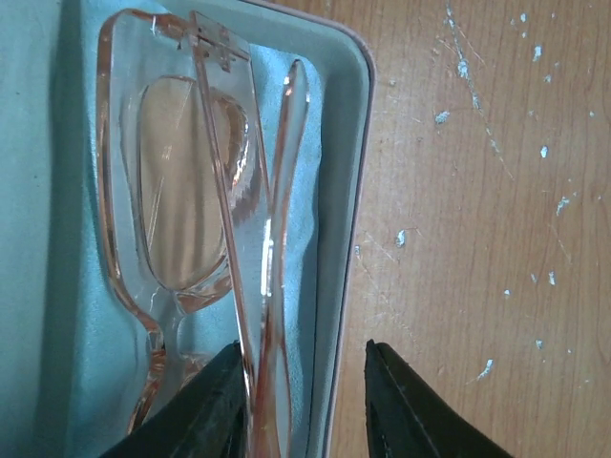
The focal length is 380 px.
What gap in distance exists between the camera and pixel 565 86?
0.160m

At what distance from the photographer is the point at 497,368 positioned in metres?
0.161

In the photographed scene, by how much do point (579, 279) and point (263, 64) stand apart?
0.172 meters

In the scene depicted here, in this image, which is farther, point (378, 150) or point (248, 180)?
point (378, 150)

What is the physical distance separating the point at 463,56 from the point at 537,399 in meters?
0.155

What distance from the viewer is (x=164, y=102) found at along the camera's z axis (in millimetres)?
101

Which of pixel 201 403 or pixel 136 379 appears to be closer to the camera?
pixel 201 403

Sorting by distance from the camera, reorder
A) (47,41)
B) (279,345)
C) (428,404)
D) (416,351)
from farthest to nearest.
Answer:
(416,351) → (279,345) → (47,41) → (428,404)

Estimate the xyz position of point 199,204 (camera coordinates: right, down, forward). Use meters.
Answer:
(-0.029, -0.007, 0.106)

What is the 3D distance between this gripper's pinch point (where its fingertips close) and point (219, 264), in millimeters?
38

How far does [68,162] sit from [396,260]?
10.8 cm

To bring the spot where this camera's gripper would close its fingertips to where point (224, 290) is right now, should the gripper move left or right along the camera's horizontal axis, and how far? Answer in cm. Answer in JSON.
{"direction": "left", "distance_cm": 2.4}

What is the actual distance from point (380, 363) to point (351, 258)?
0.164 feet

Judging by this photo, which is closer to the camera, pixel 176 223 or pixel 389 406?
pixel 389 406

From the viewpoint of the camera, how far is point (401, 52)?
0.132m

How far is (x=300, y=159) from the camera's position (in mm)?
118

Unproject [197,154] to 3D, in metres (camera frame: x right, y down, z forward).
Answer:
(-0.029, -0.021, 0.105)

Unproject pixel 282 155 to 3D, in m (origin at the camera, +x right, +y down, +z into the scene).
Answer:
(-0.006, -0.023, 0.115)

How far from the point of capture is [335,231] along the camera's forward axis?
0.125 m

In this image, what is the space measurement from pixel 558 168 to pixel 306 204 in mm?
121

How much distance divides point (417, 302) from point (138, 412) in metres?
0.101

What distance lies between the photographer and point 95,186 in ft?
0.314

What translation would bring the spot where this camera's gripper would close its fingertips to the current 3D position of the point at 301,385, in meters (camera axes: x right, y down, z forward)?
(-0.002, 0.018, 0.032)

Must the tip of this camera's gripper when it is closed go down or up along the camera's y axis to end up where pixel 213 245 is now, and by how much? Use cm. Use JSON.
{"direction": "up", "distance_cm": 3.0}

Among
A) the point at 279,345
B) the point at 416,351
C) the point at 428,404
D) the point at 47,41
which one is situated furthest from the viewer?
the point at 416,351

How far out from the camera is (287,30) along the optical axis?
0.105 meters

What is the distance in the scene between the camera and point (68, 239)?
0.095 meters
